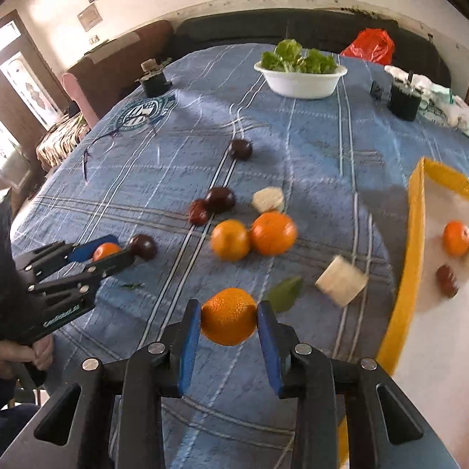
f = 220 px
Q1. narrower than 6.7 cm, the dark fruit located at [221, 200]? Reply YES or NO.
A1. YES.

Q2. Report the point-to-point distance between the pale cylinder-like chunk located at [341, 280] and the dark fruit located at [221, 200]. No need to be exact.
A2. 13 cm.

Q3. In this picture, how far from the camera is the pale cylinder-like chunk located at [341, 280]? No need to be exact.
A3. 14 cm.

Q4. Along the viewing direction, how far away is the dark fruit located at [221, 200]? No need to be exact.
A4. 21 cm.

